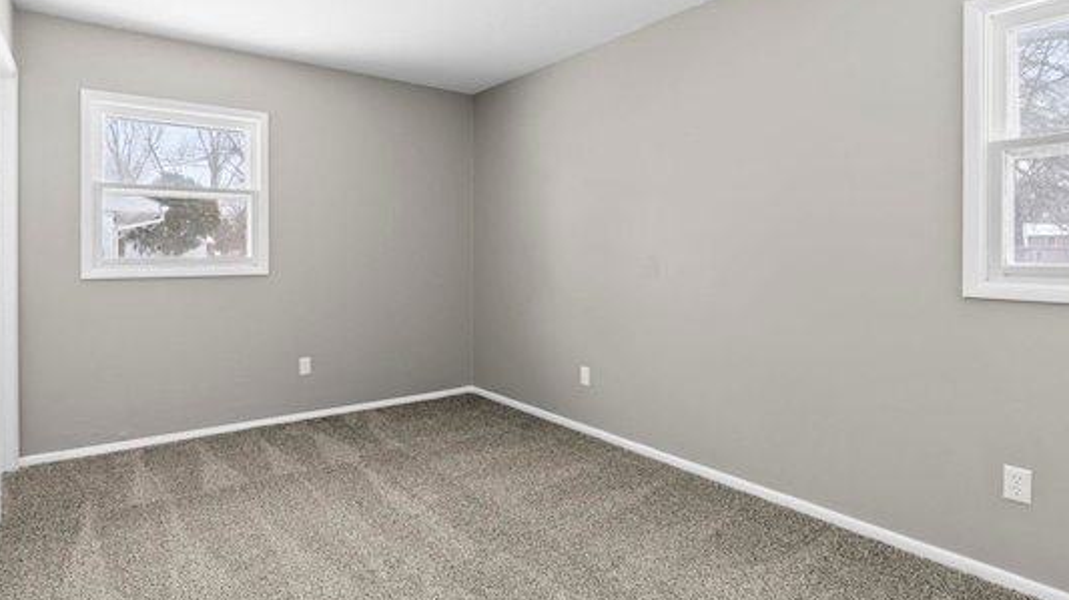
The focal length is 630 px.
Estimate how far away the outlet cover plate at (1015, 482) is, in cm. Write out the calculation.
Endpoints: (1018, 466), (1018, 503)
Real size: about 12.6 cm
Size in the image = 503 - 466 = 37 px
Distance = focal length * real size / size in the image = 630 * 12.6 / 37 = 214.5 cm
